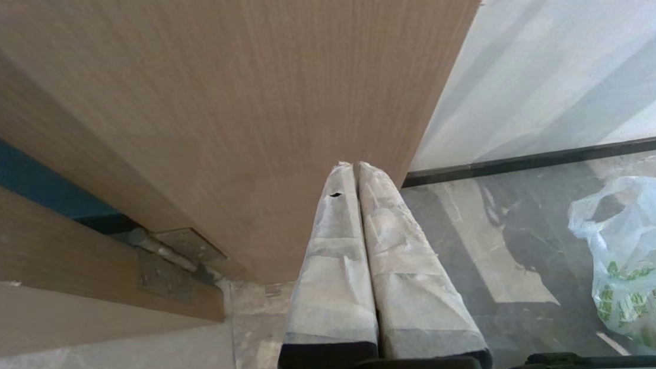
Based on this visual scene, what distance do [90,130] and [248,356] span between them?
534 millimetres

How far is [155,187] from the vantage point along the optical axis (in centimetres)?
26.7

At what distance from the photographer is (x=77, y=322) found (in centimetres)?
40.0

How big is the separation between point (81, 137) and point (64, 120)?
18 millimetres

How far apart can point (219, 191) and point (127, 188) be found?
6.5cm

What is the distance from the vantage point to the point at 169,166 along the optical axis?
0.243m

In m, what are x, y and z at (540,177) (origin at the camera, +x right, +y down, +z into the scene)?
(0.424, -0.014, 0.771)

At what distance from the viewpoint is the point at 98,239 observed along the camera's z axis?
1.046 feet

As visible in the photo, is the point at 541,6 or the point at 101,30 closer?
the point at 101,30

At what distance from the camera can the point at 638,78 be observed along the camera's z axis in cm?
53.5

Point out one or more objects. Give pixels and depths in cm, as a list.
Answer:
- bag [642, 273]: 53.2 cm
- door [207, 94]: 17.9 cm

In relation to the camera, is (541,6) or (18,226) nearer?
(18,226)

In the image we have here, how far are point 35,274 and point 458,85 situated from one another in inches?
18.39

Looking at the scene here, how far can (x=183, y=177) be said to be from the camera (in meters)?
0.258

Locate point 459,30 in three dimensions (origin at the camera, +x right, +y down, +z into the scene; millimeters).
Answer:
(55, -64, 163)

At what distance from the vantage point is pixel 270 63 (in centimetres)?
16.5

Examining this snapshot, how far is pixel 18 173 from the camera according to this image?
0.767 ft

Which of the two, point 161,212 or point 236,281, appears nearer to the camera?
point 161,212
